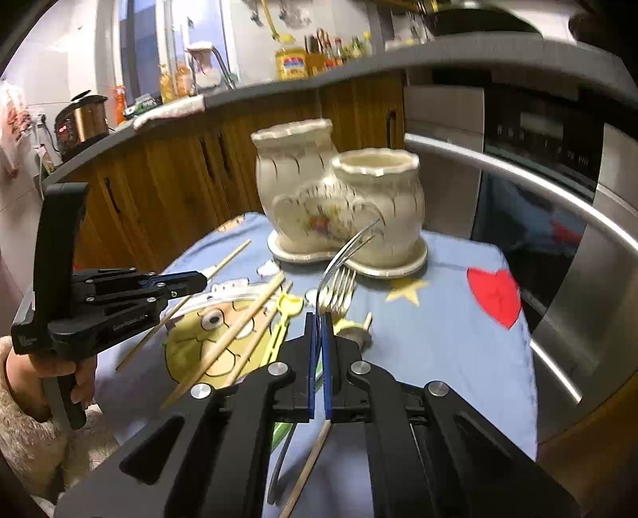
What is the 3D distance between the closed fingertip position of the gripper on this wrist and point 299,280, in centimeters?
14.4

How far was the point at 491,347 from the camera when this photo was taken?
160 millimetres

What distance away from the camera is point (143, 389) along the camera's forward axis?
164 millimetres

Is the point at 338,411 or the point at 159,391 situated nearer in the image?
the point at 338,411

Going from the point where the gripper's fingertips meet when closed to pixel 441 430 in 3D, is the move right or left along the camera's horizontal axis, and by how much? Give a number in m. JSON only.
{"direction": "right", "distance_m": 0.033}

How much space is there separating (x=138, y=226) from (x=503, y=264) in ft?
3.465

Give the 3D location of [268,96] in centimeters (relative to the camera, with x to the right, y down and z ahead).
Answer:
(-16.8, -57.5, 70.4)

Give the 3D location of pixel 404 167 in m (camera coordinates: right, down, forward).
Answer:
(0.072, -0.077, 0.181)

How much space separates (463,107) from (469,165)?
10.0cm

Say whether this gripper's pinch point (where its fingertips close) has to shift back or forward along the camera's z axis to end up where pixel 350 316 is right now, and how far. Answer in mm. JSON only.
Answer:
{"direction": "forward", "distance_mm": 91}

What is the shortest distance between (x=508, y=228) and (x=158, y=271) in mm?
1145

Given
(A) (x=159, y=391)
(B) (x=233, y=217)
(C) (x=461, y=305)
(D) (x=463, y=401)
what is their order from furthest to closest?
(B) (x=233, y=217), (C) (x=461, y=305), (A) (x=159, y=391), (D) (x=463, y=401)

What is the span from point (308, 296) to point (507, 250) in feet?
1.172

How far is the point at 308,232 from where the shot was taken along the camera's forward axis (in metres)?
0.250

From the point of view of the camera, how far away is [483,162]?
25.8 cm

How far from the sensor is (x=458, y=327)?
0.611 ft

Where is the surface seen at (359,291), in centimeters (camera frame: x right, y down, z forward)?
(4.3, 3.0, 24.4)

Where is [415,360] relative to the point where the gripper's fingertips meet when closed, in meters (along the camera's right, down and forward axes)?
(0.077, 0.041, 0.041)

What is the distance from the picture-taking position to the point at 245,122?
73.0 centimetres

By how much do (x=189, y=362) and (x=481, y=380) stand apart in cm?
24.9

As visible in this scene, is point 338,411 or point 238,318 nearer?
point 338,411

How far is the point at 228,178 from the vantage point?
2.669 feet

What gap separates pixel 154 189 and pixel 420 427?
0.955m

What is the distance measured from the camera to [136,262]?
814 millimetres

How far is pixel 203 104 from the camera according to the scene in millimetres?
615

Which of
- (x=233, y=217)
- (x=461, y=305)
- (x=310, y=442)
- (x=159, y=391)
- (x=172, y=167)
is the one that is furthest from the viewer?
(x=233, y=217)
